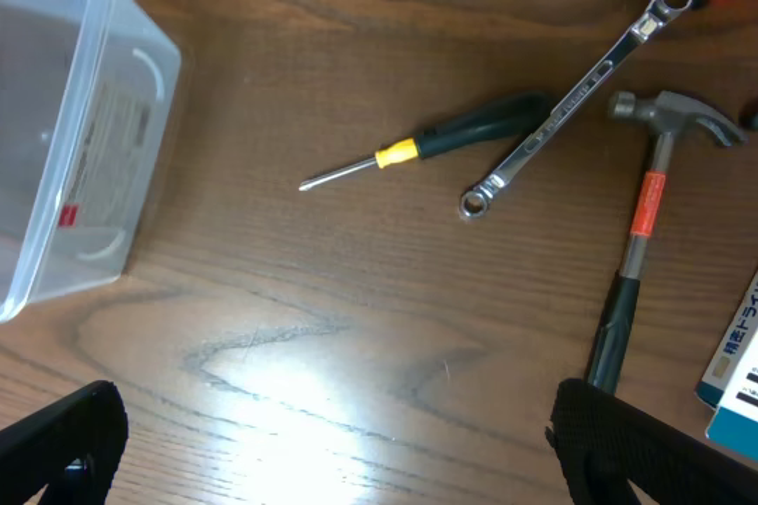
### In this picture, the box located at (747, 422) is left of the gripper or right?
Looks like right.

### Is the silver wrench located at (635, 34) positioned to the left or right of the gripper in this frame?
Right, no doubt.

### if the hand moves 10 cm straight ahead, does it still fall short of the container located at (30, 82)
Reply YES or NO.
YES.

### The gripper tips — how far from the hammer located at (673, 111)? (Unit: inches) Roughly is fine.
Around 10 in to the hammer located at (673, 111).

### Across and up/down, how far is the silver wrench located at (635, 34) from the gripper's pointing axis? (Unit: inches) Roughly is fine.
You'd move 7 in right and 3 in up.

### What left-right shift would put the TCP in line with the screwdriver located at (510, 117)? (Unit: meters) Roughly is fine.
0.10 m right or so.

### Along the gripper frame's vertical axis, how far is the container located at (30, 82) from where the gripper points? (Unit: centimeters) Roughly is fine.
It's 5 cm up.

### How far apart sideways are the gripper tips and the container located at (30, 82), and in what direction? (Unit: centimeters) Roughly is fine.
Just about 21 cm left.

